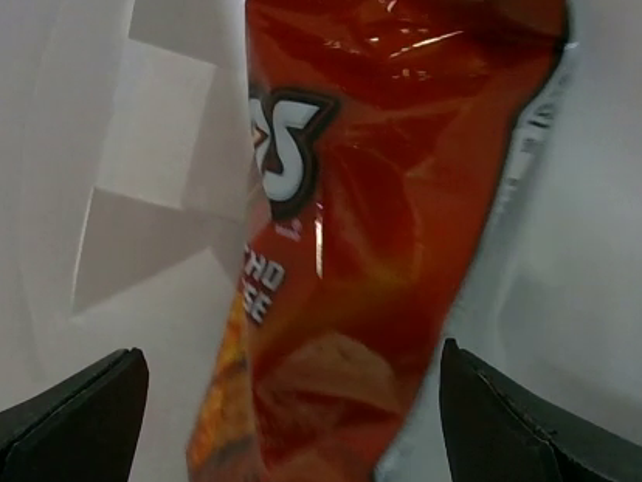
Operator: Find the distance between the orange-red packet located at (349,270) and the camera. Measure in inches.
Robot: Around 5.0 inches
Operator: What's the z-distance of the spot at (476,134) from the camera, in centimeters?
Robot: Around 13.0 centimeters
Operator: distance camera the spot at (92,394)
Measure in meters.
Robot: Around 0.120 meters
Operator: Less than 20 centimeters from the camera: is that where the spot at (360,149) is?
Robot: Yes
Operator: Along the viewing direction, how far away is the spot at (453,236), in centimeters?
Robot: Around 13.0 centimeters
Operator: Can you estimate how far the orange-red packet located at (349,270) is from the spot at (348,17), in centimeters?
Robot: Around 5.3 centimeters
